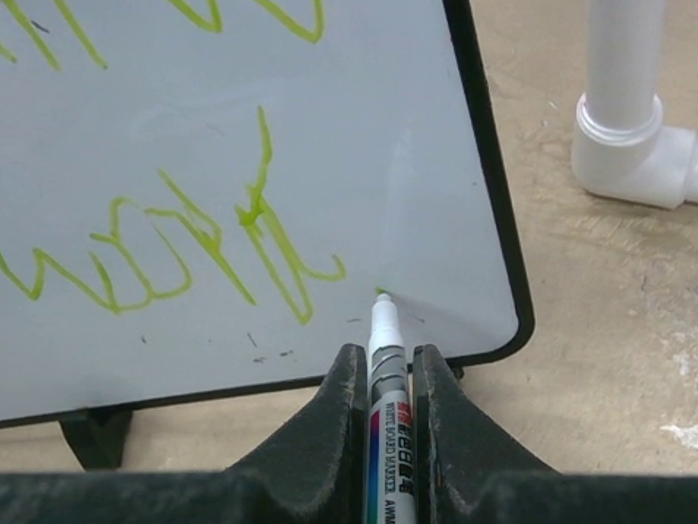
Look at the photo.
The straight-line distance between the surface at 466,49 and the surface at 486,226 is 6 cm.
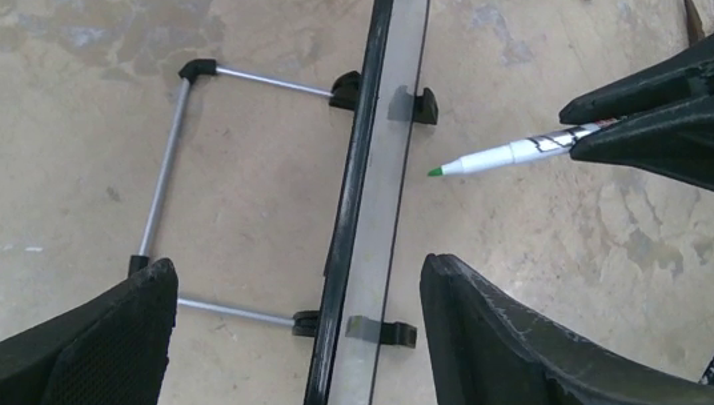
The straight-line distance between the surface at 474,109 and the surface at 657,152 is 19 cm.
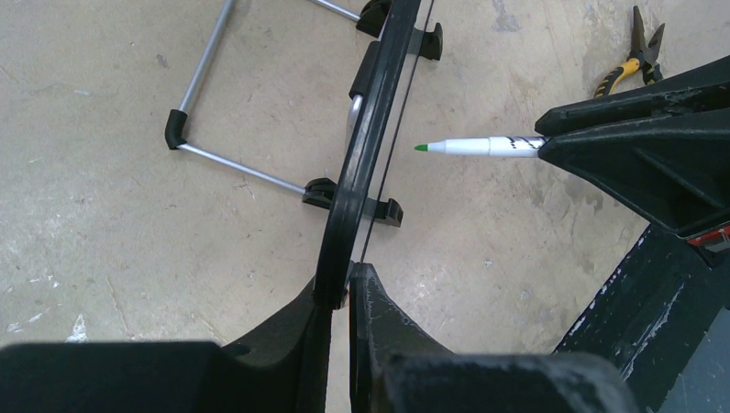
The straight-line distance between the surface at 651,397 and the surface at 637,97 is 32 cm.
